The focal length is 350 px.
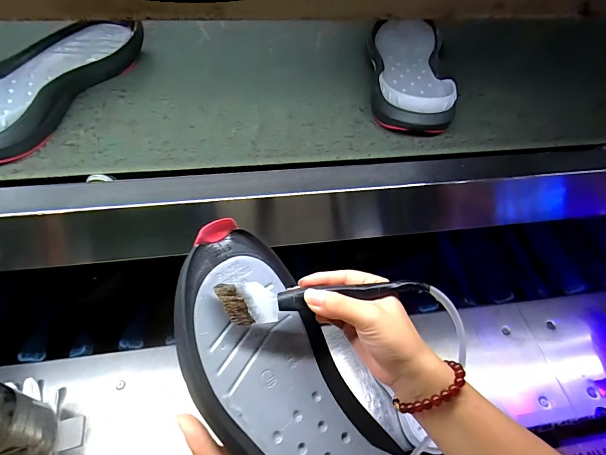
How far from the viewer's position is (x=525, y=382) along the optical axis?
0.678m

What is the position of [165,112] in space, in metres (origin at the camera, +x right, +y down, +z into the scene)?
(-0.182, -0.152, 0.462)

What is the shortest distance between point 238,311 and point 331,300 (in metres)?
0.078

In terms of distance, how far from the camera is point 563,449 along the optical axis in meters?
0.705

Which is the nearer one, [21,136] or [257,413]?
[257,413]

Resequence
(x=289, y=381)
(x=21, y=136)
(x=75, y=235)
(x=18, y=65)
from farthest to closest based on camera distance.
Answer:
(x=75, y=235) → (x=18, y=65) → (x=21, y=136) → (x=289, y=381)

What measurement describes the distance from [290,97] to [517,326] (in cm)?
65.4

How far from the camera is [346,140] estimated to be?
0.443 metres

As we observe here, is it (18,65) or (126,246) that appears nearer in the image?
(18,65)

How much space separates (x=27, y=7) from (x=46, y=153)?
332 millimetres

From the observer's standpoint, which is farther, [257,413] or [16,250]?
[16,250]

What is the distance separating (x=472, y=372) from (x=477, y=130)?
1.611 feet

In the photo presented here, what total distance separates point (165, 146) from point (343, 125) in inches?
8.93

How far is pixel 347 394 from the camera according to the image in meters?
0.314

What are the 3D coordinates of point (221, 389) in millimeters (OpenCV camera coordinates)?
(-65, 130, 281)

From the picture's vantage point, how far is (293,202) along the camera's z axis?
0.805 m

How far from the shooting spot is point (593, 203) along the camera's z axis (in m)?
0.787

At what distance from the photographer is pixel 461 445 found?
0.270 meters

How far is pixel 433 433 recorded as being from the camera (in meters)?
0.284

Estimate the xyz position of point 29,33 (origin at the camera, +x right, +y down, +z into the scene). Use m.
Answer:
(-0.443, -0.313, 0.565)

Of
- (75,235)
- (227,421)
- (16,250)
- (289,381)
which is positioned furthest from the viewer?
(75,235)

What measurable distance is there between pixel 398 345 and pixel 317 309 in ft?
0.220

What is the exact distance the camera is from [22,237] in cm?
54.7
